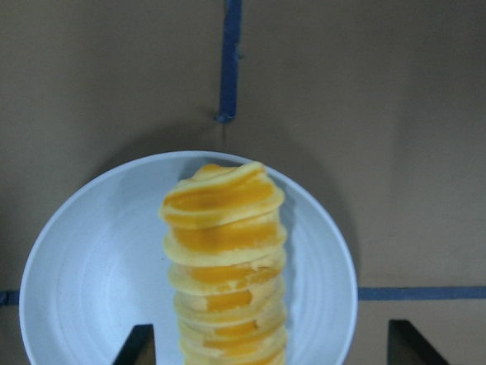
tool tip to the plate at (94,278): 130 millimetres.
